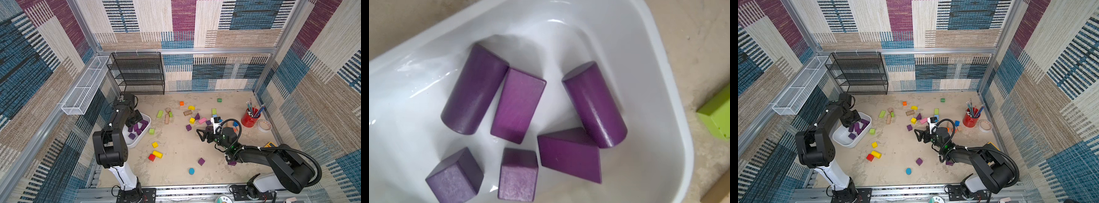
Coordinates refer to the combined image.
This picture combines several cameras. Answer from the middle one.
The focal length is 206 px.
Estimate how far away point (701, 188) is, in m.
0.20
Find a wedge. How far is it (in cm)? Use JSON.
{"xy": [569, 153], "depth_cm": 15.9}
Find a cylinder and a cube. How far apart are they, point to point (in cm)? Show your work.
Cylinder: pixel (474, 89), depth ≈ 14.5 cm
Cube: pixel (518, 174), depth ≈ 15.7 cm
Offset in the image plane ≈ 6.7 cm
Depth offset = 15.7 - 14.5 = 1.2 cm
Total distance = sqrt(offset in the image plane^2 + depth offset^2) = sqrt(6.7^2 + 1.2^2) = 6.8 cm
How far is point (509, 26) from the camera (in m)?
0.16
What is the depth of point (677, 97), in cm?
11.6
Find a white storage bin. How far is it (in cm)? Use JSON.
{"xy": [662, 53], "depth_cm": 11.1}
